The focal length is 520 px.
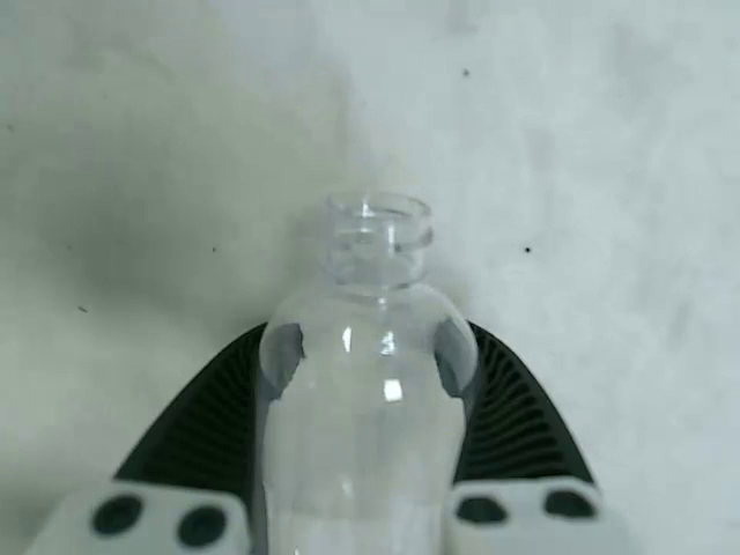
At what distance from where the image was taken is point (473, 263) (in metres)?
0.120

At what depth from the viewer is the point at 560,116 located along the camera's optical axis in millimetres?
104

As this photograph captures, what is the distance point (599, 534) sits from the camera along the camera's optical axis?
0.072 metres

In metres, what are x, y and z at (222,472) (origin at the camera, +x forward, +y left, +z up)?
(0.085, 0.026, -0.032)

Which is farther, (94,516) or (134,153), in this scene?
(134,153)

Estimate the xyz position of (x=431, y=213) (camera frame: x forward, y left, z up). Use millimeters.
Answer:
(115, -11, 14)

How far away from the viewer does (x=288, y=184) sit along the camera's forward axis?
0.376ft

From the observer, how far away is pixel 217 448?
90 mm

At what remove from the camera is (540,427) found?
9.4 cm

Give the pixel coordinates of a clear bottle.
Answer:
(367, 382)

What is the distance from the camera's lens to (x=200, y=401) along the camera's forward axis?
0.100 metres

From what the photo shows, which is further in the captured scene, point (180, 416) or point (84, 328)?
point (84, 328)

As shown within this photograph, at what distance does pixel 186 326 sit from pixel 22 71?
6.4 centimetres

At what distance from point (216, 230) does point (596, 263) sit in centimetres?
8.7

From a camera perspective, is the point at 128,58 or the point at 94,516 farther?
the point at 128,58

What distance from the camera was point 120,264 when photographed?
0.124 metres

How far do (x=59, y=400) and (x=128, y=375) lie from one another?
22 mm

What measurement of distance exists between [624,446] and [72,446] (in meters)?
0.154
